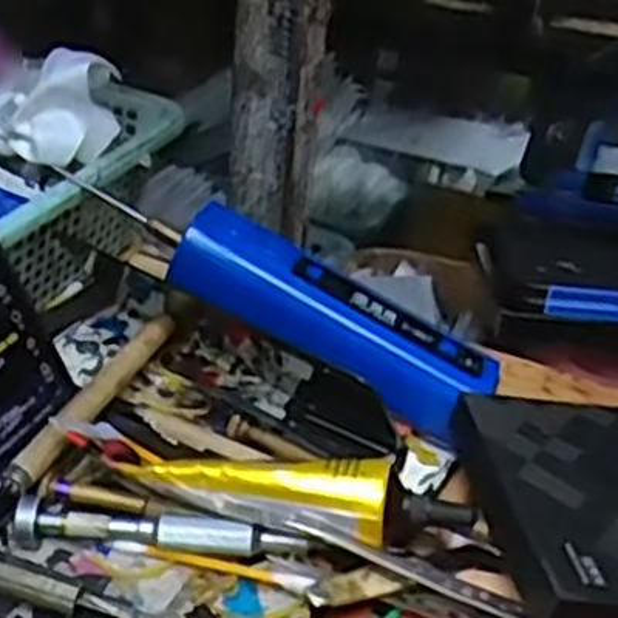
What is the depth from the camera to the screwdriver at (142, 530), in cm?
33.6
